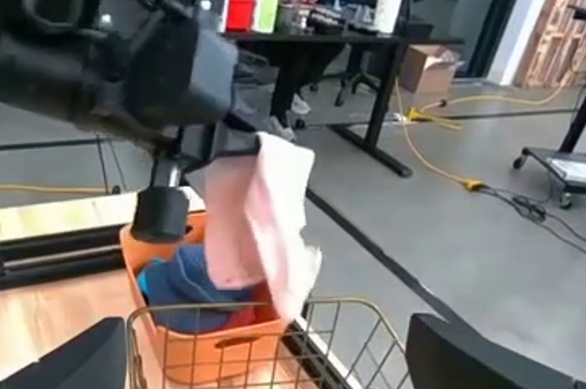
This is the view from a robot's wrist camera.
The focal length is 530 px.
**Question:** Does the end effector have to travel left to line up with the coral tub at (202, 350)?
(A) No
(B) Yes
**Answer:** B

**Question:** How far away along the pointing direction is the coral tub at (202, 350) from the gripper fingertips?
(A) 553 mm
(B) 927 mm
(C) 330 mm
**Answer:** C

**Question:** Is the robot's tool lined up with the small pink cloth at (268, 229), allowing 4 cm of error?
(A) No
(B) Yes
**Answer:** A

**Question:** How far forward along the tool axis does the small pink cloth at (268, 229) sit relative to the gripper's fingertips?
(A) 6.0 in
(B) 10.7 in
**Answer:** B

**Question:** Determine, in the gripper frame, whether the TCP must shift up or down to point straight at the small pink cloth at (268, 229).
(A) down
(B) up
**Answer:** A

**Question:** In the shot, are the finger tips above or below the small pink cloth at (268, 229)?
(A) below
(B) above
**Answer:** A

